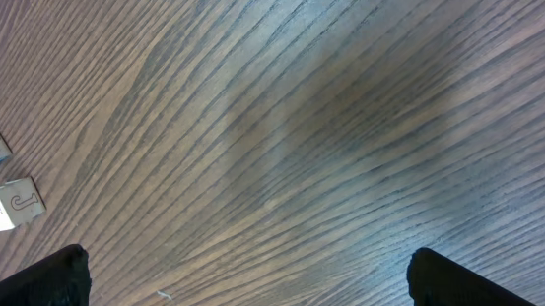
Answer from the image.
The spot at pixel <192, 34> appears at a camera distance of 18.2 cm.
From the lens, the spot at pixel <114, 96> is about 20.5 cm away.
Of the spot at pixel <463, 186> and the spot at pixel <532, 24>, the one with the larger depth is the spot at pixel <463, 186>.
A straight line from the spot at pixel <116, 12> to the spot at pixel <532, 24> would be 21.7 cm long.
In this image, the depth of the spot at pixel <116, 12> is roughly 18.6 cm.
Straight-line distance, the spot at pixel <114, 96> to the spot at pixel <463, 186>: 21.7 cm.
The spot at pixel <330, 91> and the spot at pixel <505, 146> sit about 9.2 cm from each other.
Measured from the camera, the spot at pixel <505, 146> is 16.7 cm away.
